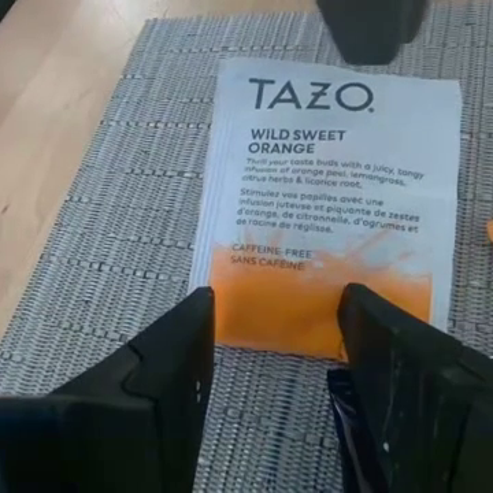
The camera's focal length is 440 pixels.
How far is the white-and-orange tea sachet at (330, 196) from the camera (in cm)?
11.3
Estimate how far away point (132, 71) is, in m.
0.183
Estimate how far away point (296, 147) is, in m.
0.111
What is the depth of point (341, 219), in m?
0.104
